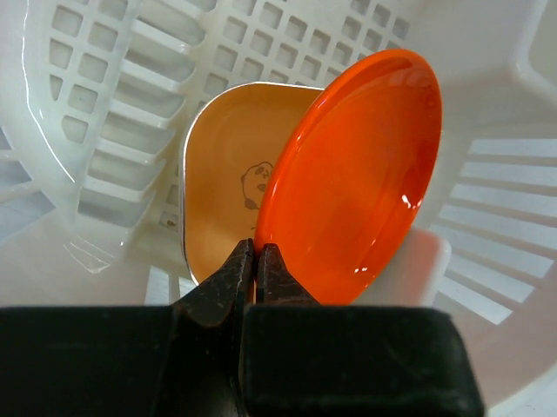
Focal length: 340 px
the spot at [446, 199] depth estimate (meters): 0.302
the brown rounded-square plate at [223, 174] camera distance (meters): 0.223
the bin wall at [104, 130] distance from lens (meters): 0.238
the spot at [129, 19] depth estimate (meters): 0.227
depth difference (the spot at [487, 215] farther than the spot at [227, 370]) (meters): 0.201
